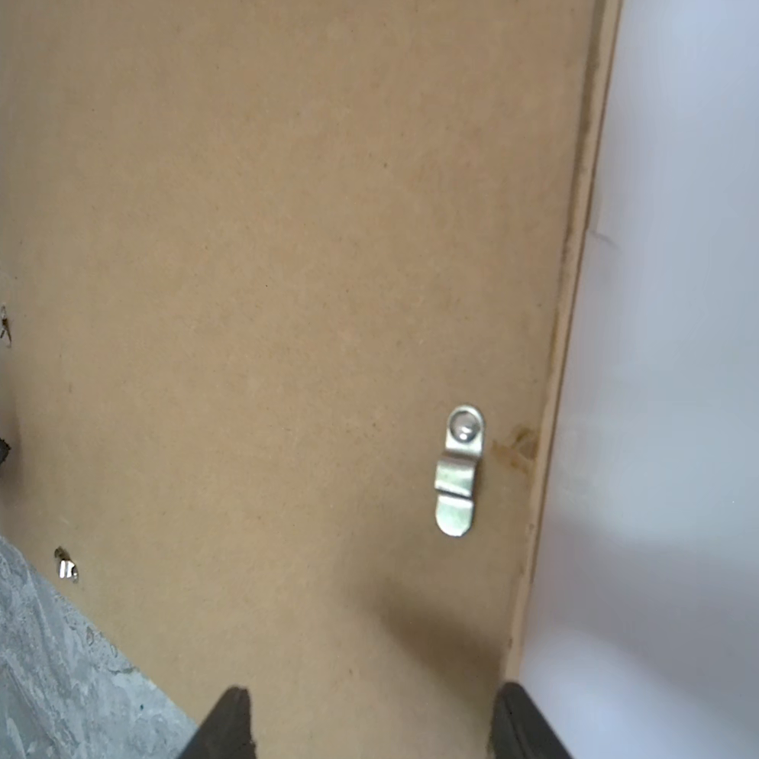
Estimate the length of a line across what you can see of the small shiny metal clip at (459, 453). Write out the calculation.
Physical size: about 2.7 cm
Endpoints: (448, 535), (467, 405)
Apparent size = sqrt((467 - 448)^2 + (535 - 405)^2) = 131 px
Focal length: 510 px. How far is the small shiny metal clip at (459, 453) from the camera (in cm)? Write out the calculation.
Distance from the camera = focal length * physical size / apparent size = 510 * 2.7 / 131 = 10.5 cm
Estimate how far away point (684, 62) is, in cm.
9.6
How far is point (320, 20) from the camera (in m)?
0.115
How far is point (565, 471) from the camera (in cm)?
11.5
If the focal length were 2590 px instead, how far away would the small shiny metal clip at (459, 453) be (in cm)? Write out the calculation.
Distance from the camera = focal length * physical size / apparent size = 2590 * 2.7 / 131 = 53.4 cm
